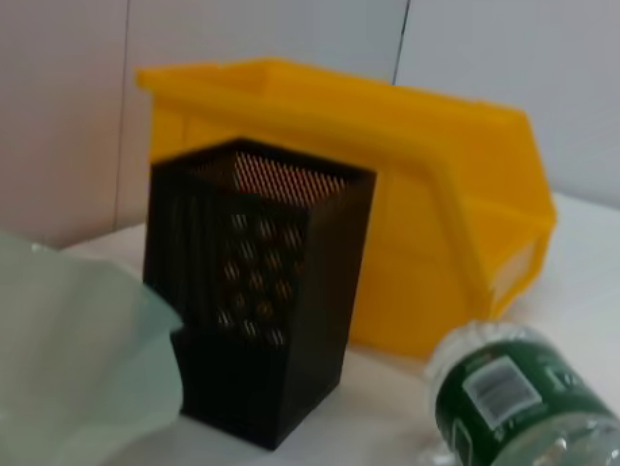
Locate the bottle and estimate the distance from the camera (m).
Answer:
(547, 454), 0.273 m

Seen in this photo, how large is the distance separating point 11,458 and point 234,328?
0.10 metres

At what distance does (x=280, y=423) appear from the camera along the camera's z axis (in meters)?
0.34

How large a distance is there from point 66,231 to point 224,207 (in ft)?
0.78

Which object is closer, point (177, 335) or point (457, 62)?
point (177, 335)

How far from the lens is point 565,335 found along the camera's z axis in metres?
0.49

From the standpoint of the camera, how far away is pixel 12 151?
0.46 metres

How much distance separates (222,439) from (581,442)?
0.14 m

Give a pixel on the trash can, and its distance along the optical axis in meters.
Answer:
(412, 223), 0.401 meters

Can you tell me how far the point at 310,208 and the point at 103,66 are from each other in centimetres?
25.6

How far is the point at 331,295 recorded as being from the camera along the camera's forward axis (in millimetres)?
351

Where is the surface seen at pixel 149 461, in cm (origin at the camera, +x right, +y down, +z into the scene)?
(-6.3, 9.0, 32.4)

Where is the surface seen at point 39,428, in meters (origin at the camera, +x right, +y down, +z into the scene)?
(-0.107, 0.077, 0.324)

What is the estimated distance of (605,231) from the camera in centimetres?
71.2

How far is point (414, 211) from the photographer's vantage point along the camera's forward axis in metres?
0.40

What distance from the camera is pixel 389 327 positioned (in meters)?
0.43

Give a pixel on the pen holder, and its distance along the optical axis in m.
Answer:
(257, 292), 0.322 m

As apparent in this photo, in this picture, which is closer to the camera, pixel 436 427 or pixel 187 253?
pixel 187 253

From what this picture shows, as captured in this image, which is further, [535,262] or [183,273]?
[535,262]

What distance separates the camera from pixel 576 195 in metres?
0.81
